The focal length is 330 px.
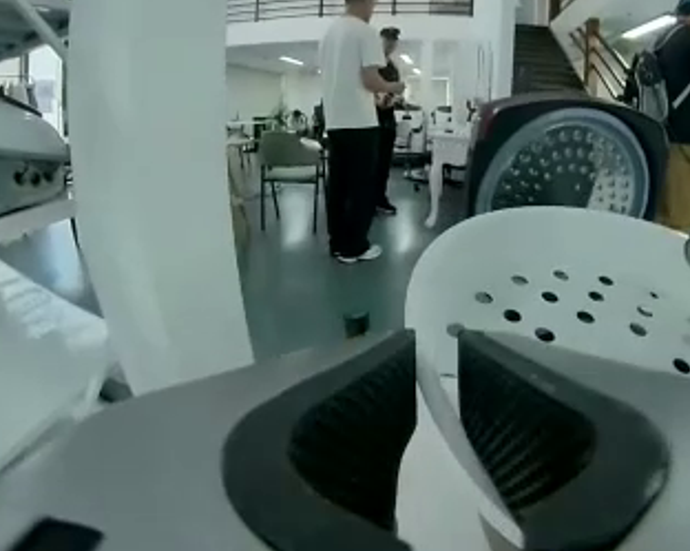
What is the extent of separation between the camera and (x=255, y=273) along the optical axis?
2153 mm

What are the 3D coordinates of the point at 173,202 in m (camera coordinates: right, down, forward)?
(-0.331, -0.122, 0.623)

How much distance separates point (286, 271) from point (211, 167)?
58.19 inches

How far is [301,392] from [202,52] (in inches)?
28.55

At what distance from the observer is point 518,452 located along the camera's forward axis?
0.087 metres

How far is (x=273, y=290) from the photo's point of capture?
1978 millimetres

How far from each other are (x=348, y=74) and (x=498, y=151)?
5.377 ft

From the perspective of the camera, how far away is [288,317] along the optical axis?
1760 mm

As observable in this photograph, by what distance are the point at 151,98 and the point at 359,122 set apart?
4.596 ft

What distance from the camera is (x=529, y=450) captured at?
0.081 meters

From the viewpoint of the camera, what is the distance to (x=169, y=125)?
1.842 feet

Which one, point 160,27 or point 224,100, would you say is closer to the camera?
point 160,27

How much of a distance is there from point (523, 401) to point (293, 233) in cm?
266.6

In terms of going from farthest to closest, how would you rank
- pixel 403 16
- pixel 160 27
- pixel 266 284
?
pixel 403 16
pixel 266 284
pixel 160 27

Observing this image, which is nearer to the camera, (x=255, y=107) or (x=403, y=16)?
(x=403, y=16)

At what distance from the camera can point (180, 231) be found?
2.153 ft

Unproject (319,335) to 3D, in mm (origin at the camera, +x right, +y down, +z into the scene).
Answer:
(-119, 276, 1621)

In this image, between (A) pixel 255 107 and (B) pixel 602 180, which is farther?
(A) pixel 255 107

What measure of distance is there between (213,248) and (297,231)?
1.960 meters

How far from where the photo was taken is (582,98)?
0.250 metres

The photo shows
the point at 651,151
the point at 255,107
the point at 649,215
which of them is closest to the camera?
the point at 651,151

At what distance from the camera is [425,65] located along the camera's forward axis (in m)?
4.581

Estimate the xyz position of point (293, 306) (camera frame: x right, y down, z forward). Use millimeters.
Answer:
(-271, 164, 1834)
